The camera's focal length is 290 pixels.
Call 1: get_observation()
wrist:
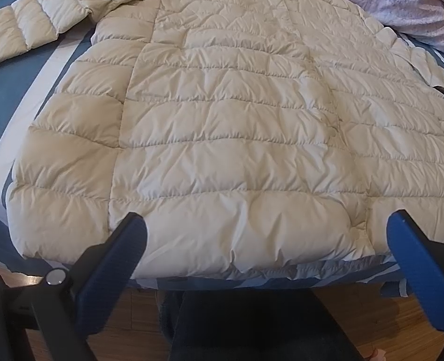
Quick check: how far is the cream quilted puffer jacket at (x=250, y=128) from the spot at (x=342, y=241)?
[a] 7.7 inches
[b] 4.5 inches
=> b
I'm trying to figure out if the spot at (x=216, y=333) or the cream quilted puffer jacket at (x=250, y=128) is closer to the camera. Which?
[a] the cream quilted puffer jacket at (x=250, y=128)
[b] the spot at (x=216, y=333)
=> a
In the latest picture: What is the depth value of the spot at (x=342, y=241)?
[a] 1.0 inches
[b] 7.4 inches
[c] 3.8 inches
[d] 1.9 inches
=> b
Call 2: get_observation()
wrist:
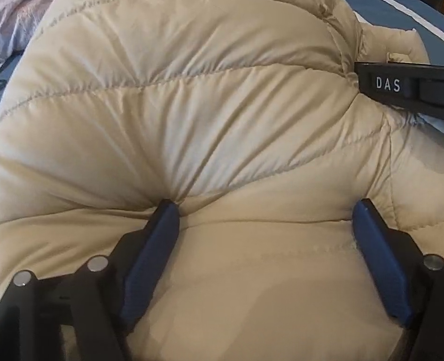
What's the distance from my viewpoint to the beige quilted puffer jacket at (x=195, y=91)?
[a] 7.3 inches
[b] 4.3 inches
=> b
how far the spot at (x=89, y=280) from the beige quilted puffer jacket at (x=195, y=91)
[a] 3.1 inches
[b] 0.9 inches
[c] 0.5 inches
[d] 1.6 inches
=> a
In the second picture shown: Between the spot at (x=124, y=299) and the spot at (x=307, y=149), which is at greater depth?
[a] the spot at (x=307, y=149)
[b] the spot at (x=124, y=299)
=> a
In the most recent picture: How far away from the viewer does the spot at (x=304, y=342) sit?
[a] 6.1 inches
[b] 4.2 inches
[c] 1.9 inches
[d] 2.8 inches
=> d
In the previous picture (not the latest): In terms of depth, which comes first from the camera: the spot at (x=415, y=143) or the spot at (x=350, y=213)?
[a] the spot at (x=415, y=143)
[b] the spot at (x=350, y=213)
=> b
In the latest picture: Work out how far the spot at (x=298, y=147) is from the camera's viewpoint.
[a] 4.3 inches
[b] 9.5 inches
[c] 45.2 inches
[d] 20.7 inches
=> a
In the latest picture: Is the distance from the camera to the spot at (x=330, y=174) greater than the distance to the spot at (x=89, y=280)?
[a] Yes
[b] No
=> a
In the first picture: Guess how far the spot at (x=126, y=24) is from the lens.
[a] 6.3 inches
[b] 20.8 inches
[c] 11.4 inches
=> c
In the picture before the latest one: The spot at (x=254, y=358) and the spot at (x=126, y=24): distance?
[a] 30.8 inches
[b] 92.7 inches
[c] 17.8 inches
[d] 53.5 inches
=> c
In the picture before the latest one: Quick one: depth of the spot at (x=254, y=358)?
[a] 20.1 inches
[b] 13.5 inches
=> b
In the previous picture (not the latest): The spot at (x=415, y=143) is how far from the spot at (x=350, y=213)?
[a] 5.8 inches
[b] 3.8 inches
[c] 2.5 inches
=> a
